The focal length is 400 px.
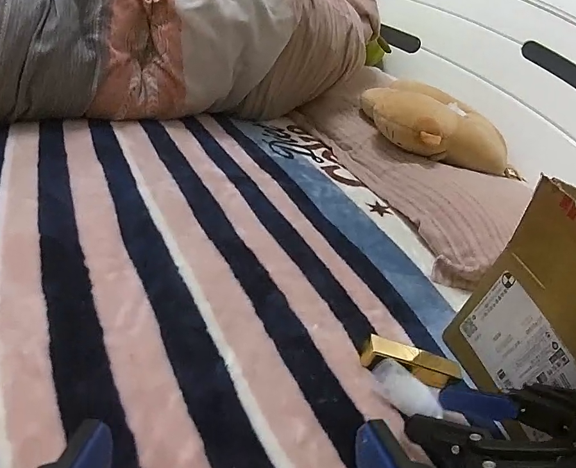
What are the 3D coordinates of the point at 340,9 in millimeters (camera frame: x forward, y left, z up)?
(568, -95, 372)

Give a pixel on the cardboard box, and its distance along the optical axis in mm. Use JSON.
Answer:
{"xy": [551, 303], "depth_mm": 241}

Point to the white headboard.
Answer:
(557, 79)

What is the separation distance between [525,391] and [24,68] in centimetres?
55.9

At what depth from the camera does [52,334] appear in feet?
0.622

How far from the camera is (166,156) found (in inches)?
17.46

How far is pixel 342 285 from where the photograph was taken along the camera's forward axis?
1.115ft

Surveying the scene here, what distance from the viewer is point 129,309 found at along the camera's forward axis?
0.229 metres

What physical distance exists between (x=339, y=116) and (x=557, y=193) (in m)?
0.492

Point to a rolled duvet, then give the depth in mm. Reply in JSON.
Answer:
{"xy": [12, 47], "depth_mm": 325}

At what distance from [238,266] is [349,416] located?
14.4 centimetres

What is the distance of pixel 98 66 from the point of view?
417 millimetres

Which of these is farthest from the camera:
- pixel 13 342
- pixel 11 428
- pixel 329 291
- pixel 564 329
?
pixel 329 291

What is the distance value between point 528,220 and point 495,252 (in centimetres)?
17.4

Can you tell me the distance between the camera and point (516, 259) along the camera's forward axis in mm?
269

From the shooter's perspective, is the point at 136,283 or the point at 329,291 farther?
the point at 329,291

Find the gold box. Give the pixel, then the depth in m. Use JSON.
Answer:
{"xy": [410, 364], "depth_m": 0.268}

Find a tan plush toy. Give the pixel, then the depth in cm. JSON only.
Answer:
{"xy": [435, 127], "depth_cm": 53.1}

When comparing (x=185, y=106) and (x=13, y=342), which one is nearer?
(x=13, y=342)

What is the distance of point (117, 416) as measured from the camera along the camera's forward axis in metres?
0.166

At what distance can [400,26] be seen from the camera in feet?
3.348

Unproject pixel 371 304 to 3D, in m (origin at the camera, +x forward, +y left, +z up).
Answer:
(0.334, -0.073, -0.059)
